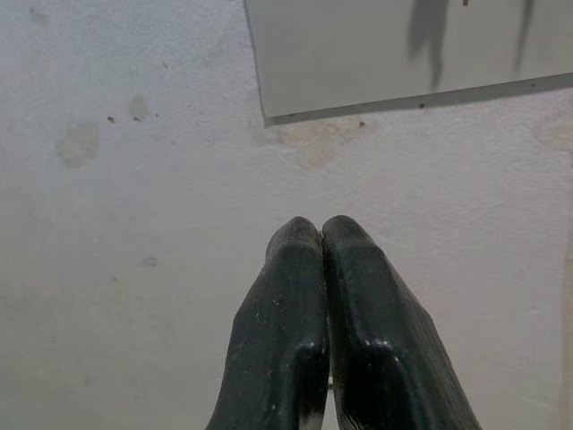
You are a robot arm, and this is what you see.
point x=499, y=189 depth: 0.30 m
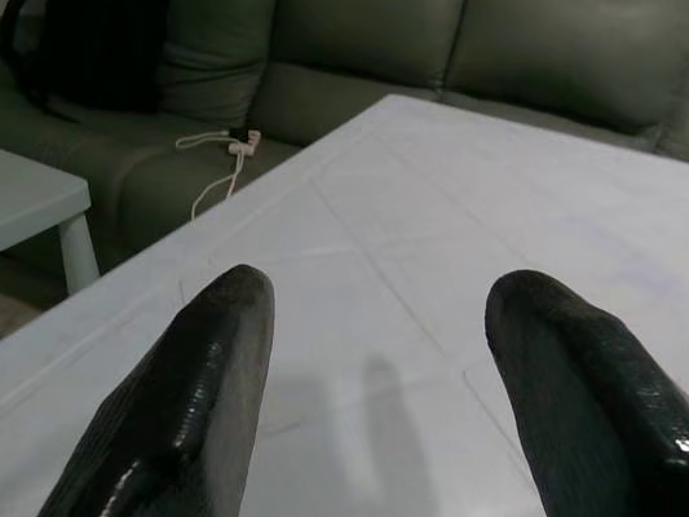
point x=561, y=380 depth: 0.07 m
